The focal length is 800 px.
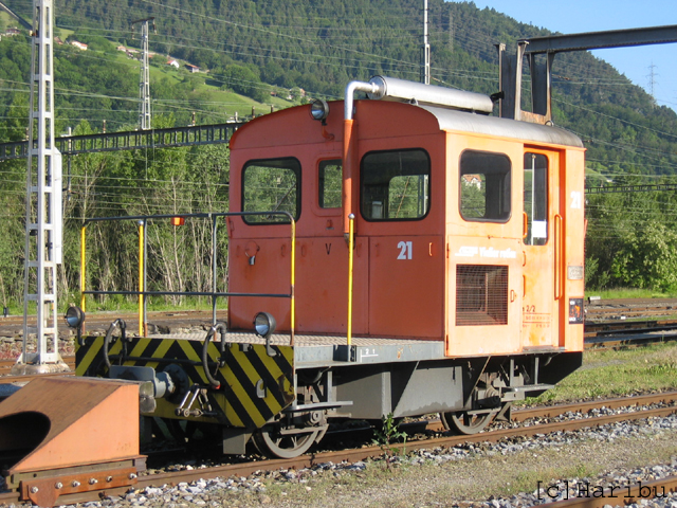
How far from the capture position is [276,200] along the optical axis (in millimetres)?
8195

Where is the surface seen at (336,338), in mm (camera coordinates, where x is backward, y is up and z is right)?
(-7395, -775, -15)

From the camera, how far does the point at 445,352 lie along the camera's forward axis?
7.16m

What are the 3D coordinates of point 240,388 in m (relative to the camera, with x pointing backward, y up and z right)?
(-6.53, -1.10, -0.80)

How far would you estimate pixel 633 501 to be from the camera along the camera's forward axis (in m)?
5.89

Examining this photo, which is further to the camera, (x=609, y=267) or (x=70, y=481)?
(x=609, y=267)

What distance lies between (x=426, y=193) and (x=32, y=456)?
3.92m

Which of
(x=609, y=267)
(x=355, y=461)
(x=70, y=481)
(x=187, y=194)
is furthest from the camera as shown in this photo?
(x=609, y=267)

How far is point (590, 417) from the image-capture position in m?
9.76

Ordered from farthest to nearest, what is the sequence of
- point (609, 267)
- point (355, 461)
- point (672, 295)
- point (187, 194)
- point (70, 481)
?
point (609, 267)
point (672, 295)
point (187, 194)
point (355, 461)
point (70, 481)

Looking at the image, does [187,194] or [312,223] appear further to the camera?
[187,194]

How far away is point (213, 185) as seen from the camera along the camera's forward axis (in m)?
44.0

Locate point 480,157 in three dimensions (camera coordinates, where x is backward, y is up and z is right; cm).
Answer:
(-753, 91, 134)

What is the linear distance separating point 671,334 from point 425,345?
49.1 feet

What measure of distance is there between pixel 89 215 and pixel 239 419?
41072 mm

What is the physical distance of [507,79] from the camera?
10.5 m

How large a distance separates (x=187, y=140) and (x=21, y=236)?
18.6 meters

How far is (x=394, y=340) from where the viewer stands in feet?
23.9

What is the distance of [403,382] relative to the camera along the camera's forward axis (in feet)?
23.5

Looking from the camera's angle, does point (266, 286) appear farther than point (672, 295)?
No

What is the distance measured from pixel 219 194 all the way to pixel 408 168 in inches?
1462

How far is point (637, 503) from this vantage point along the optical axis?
19.2 ft

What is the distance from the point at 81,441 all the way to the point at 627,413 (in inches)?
266
